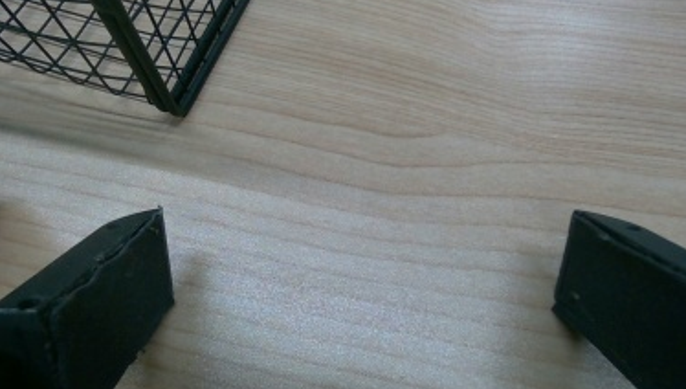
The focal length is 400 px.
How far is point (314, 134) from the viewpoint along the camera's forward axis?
0.12 meters

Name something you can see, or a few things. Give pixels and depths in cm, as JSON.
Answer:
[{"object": "basket", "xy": [123, 41], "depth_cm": 8.8}]

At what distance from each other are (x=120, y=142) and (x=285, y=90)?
0.05m

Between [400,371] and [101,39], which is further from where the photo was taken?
[101,39]

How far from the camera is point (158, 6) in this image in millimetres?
137

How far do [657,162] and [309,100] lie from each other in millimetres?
101

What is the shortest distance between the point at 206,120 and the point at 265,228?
40mm

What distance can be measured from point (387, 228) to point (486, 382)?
0.04m

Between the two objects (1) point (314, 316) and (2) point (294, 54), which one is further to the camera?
(2) point (294, 54)

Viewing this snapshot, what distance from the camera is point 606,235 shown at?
73 millimetres

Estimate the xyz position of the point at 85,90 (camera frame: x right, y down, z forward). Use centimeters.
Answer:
(-8.1, -3.3, 12.1)

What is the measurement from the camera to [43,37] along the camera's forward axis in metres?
0.13

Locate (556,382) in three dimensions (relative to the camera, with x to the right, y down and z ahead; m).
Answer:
(0.047, 0.041, 0.089)

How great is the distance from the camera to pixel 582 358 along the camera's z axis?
9.1 centimetres

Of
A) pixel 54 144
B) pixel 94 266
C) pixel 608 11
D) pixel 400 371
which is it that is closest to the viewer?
pixel 94 266

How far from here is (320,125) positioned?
118 millimetres

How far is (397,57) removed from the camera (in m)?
0.13

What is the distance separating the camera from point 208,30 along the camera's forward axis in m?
0.13
